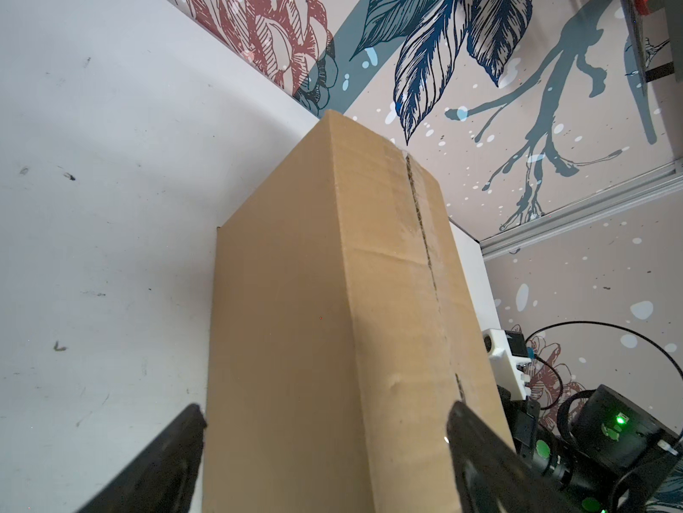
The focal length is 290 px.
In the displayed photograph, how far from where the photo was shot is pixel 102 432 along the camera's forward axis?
0.173m

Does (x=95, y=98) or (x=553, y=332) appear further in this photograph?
(x=553, y=332)

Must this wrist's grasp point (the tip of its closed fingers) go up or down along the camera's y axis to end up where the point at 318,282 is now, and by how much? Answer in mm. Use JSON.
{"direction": "up", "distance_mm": 36}

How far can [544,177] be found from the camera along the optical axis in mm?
648

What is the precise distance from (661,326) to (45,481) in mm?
854

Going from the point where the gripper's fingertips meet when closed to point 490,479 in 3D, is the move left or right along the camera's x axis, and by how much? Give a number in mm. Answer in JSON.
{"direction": "right", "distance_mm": 43}

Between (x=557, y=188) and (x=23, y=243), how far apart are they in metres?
0.864

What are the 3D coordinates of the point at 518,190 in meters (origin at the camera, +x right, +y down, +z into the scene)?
(0.402, -0.141, 0.681)

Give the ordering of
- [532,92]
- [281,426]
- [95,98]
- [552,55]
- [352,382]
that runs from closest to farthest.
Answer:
[352,382], [281,426], [95,98], [552,55], [532,92]

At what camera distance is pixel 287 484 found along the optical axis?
13.9 cm

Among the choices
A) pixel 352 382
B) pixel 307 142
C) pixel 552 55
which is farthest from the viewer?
pixel 552 55

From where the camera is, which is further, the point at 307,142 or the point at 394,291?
the point at 307,142

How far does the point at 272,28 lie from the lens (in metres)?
0.393

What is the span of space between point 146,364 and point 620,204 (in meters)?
0.894

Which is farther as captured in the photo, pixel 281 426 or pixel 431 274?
pixel 431 274

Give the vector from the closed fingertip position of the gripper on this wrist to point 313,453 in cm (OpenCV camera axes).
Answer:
(-0.6, 3.4, 3.5)

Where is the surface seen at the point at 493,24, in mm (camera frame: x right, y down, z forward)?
(212, -305, 410)

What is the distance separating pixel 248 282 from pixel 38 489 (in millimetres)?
151

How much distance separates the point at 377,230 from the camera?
15.9cm

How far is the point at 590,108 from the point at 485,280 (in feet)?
1.212

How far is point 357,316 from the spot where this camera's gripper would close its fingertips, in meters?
0.044

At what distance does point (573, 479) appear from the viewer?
1.026ft

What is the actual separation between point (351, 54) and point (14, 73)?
382 millimetres

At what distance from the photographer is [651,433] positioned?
0.293 metres

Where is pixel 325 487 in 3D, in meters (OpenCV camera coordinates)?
(-0.007, 0.090, 0.122)

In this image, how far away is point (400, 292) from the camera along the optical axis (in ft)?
0.503

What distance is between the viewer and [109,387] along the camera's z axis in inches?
7.14
